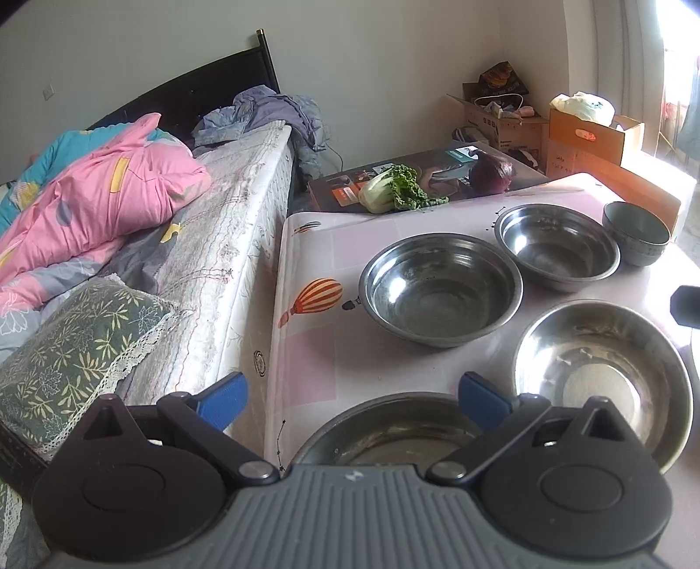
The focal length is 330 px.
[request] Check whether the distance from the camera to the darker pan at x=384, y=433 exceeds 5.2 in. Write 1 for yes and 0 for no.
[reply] 1
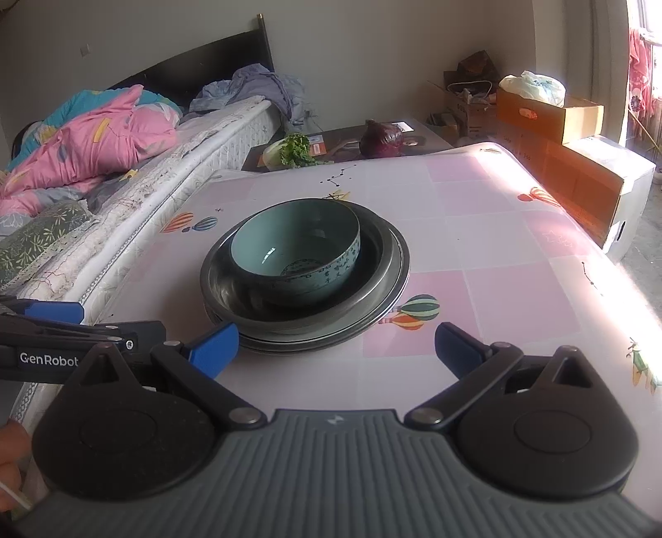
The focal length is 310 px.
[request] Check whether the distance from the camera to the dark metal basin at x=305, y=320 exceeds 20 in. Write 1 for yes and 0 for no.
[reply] 0
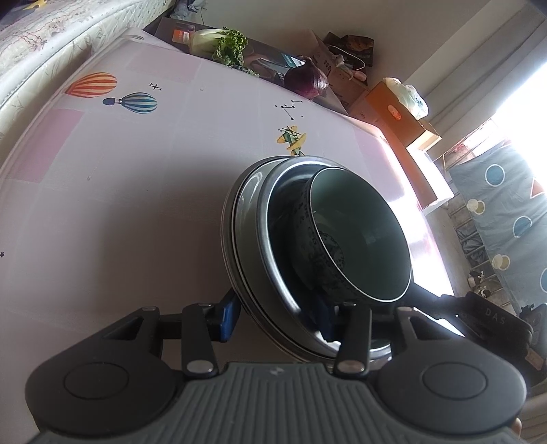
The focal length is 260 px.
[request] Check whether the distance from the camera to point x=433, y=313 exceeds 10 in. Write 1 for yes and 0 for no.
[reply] 0
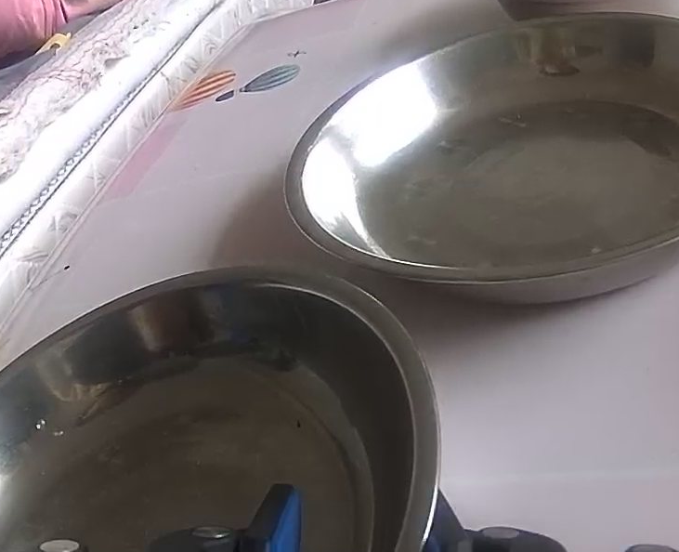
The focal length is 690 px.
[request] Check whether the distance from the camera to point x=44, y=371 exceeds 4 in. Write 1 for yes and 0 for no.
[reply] 1
